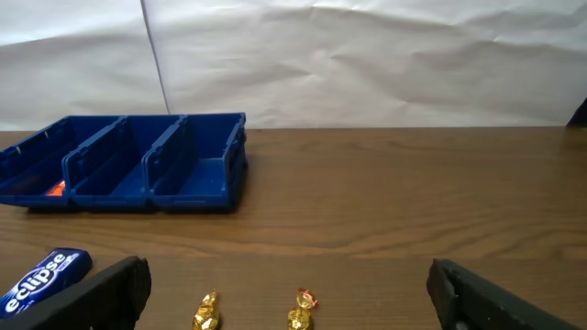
For a straight-on approach to the blue pack at pixel column 41, row 276, shift the end effector 233mm to the left and 144mm down.
The Euclidean distance from the gripper fingertips to the blue tray at pixel column 197, row 170 is 403mm.
Measured along the approach axis, the fingertips are short of the blue pack at pixel column 41, row 276 by 117mm.
